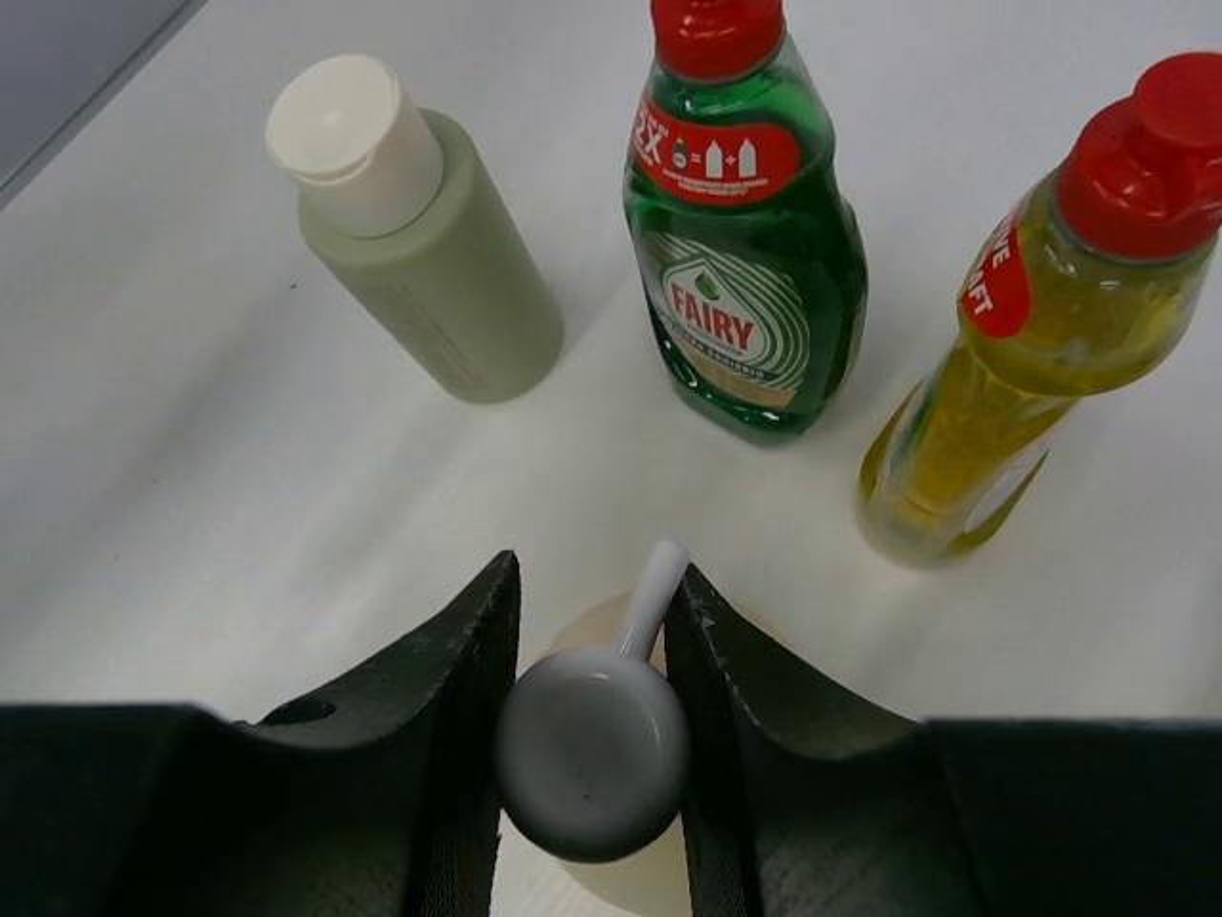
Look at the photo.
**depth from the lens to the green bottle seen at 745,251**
approximately 215 mm

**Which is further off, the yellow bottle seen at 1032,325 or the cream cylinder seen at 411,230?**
the cream cylinder

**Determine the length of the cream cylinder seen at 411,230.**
approximately 158 mm

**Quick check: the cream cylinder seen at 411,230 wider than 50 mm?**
yes

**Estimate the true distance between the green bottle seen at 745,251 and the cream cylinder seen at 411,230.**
approximately 113 mm

